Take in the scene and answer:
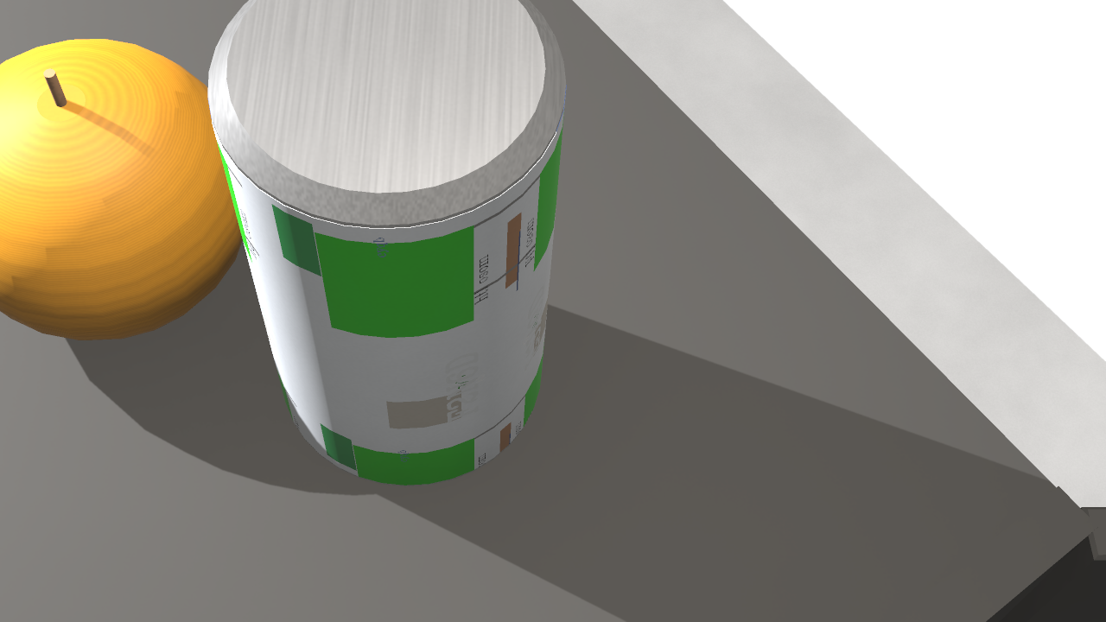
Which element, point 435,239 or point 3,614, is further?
point 3,614

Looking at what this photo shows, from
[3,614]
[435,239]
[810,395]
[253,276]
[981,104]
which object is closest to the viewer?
[435,239]

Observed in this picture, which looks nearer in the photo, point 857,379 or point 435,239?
point 435,239

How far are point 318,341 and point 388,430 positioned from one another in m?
0.036

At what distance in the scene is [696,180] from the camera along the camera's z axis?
395 millimetres

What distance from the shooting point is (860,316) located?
1.230 ft

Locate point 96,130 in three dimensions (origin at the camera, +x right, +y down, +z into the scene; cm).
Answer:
(-10.2, -4.1, 31.1)

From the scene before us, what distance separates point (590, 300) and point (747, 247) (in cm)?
4.7

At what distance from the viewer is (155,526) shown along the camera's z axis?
33.5cm

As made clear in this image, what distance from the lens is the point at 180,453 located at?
1.133 feet

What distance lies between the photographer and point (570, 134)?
15.81 inches

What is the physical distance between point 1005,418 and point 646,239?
1.038 feet

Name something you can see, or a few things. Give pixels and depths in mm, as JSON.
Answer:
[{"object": "can", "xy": [397, 218], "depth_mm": 241}]

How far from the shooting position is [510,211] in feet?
0.834

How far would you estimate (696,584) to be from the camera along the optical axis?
0.335m

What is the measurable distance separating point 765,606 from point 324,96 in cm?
16.5

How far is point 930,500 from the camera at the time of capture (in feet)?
1.144

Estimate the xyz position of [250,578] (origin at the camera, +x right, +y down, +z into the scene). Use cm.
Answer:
(-7.2, 6.3, 33.0)
